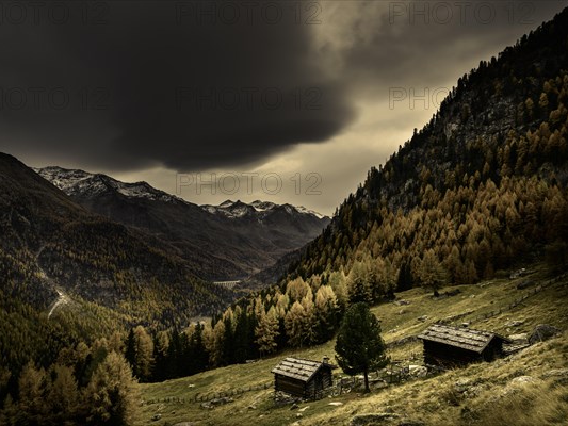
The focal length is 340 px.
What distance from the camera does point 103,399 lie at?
4854 cm

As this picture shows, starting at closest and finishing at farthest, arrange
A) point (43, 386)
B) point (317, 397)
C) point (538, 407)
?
point (538, 407) < point (317, 397) < point (43, 386)

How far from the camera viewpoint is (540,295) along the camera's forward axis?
52.2 m

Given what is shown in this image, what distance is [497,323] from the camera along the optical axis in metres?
46.8

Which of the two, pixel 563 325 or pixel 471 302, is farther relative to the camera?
pixel 471 302

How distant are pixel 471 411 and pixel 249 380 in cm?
5314

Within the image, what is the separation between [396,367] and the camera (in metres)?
42.4

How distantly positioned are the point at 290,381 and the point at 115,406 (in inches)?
1026

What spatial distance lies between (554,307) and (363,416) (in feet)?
122

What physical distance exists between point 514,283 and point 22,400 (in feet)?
287

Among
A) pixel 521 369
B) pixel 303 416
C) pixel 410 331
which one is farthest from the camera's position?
pixel 410 331

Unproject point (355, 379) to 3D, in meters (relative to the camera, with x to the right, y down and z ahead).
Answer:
(9.07, 21.23, 43.37)

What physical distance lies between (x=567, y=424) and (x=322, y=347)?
71083 mm

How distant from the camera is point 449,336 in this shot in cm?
3591

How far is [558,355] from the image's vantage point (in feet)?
68.6

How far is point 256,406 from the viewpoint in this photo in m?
44.8

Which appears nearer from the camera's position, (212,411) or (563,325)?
(563,325)

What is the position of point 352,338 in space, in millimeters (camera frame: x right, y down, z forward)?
(7270, 13381, 36388)

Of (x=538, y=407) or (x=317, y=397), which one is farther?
(x=317, y=397)

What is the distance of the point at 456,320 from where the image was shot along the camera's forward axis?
57.8 metres

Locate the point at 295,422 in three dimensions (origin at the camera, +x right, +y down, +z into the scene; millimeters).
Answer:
(1069, 19217, 31206)

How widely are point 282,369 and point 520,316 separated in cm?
3261

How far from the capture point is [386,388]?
33949 millimetres
